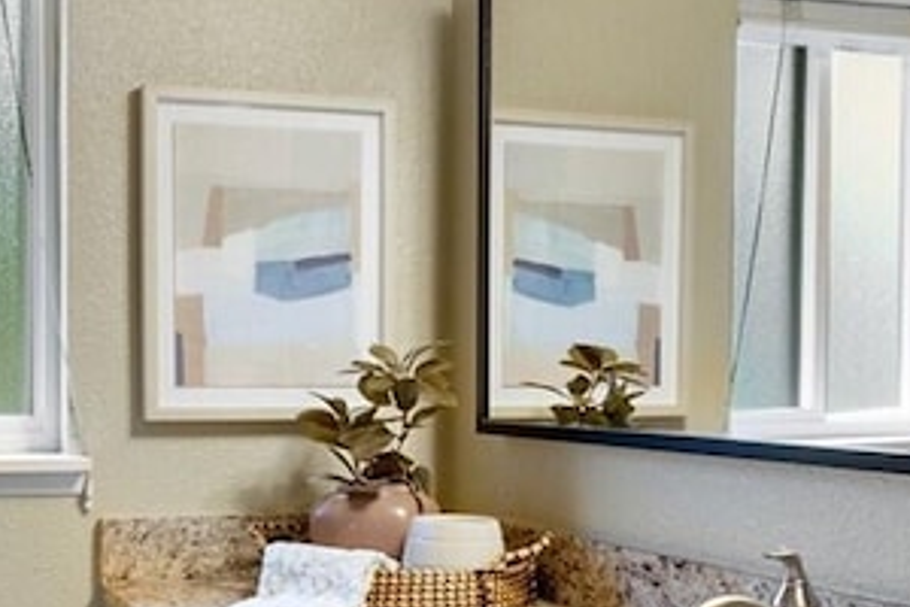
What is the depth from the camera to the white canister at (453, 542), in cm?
200.4
